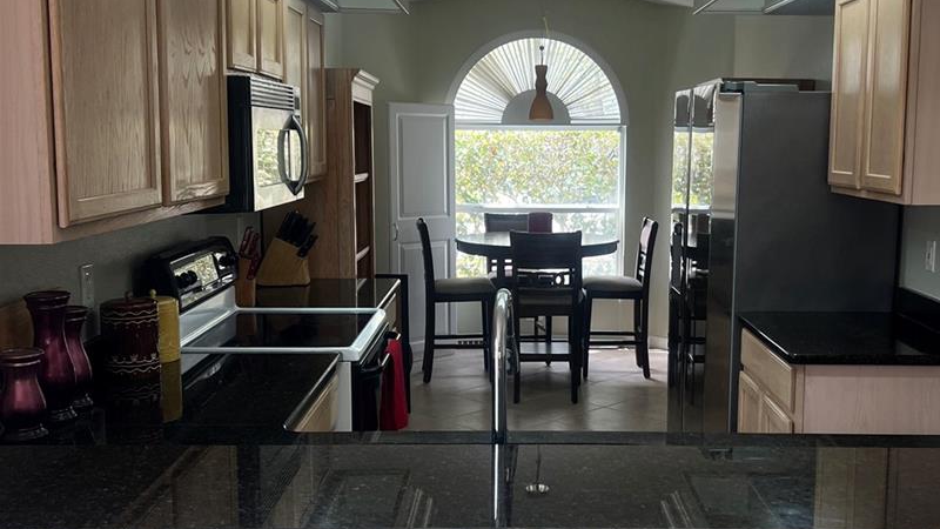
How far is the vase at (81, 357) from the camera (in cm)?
262.7
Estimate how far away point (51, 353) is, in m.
2.424
